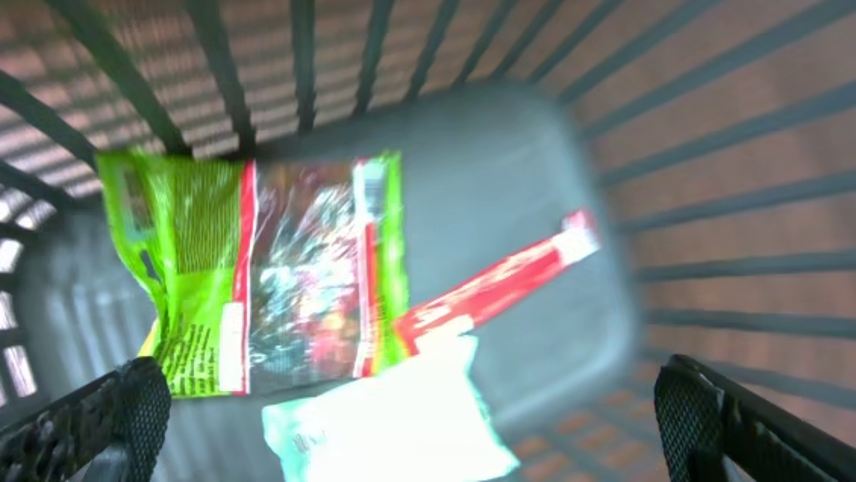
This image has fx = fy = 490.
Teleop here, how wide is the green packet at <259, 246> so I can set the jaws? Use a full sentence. The green packet at <259, 246> is roughly 6.3 in across.
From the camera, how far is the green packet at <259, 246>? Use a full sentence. The green packet at <259, 246> is at a depth of 12.2 in.
